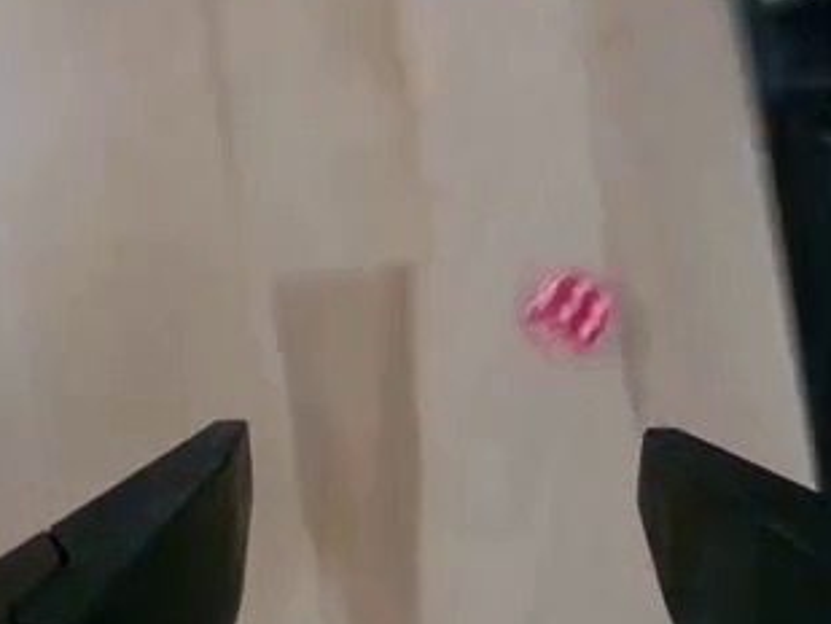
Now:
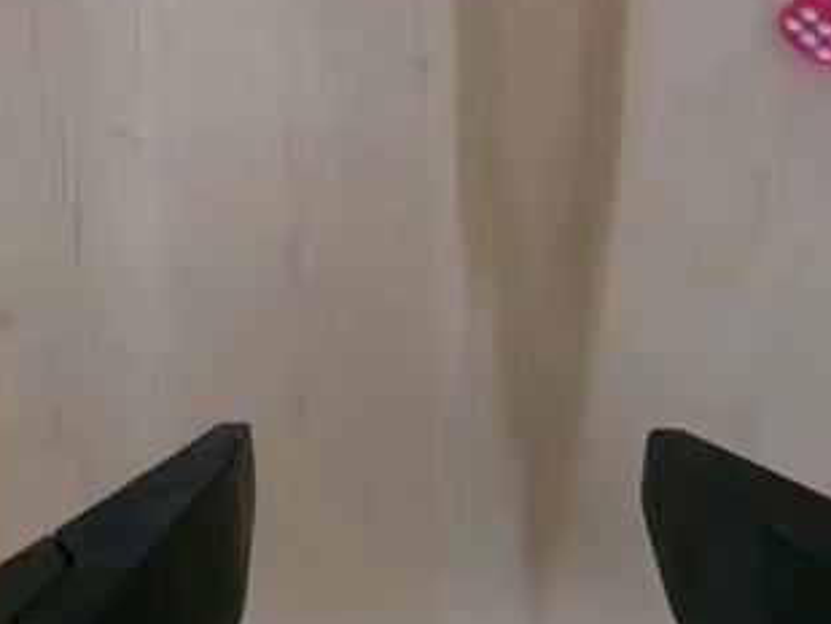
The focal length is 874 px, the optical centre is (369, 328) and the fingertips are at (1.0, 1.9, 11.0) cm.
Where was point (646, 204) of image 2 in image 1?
[446, 474]
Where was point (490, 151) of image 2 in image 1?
[323, 452]
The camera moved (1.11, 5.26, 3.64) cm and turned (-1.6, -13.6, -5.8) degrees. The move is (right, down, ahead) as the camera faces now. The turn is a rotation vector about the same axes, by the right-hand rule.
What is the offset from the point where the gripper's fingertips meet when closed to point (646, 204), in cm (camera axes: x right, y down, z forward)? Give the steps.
Same point in image 1: (446, 474)
Lens distortion: small
With the camera's turn undone = (446, 474) rotated by (1.6, 13.6, 5.8) degrees = (647, 474)
Disparity in y = 474 - 204 = 270 px
Pixels from centre = 474 - 328 = 146 px
Depth = (focal length · move down - pixels from centre · move ahead) / disparity = (874 · 5.26 - 146 · 3.64) / 270 = (4597.24 - 531.44) / 270 = 4065.8 / 270 = 15.1 cm
Right of the camera = (x - centre x) · depth / focal length = (646 - 369) · 15.1 / 874 = 4.8 cm
Down from the camera = (y - centre y) · depth / focal length = (204 - 328) · 15.1 / 874 = -2.1 cm
From the fingertips = (right, down, depth) - fingertips = (4.8, -2.1, 15.1) - (1.0, 1.9, 11.0) = (3.8, -4.0, 4.1) cm
Would the fingertips close on that exact spot? no
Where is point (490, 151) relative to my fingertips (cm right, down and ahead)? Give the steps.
Same point in image 1: (323, 452)
Lens distortion: small
With the camera's turn undone = (323, 452) rotated by (1.6, 13.6, 5.8) degrees = (520, 434)
Disparity in y = 434 - 151 = 283 px
Pixels from centre = 434 - 328 = 106 px
Depth = (focal length · move down - pixels from centre · move ahead) / disparity = (874 · 5.26 - 106 · 3.64) / 283 = (4597.24 - 385.84) / 283 = 4211.4 / 283 = 14.9 cm
Right of the camera = (x - centre x) · depth / focal length = (490 - 369) · 14.9 / 874 = 2.1 cm
Down from the camera = (y - centre y) · depth / focal length = (151 - 328) · 14.9 / 874 = -3.0 cm
From the fingertips = (right, down, depth) - fingertips = (2.1, -3.0, 14.9) - (1.0, 1.9, 11.0) = (1.1, -4.9, 3.9) cm
Would the fingertips close on that exact spot? no
